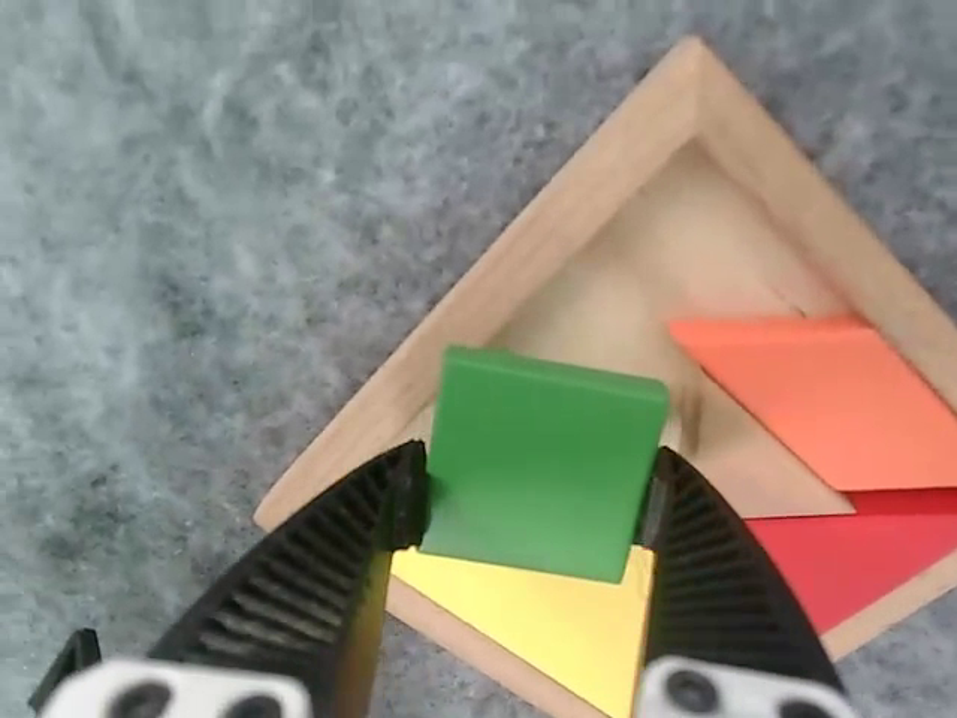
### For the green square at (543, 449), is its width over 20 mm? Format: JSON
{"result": true}

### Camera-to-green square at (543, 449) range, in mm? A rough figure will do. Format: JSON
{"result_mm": 110}

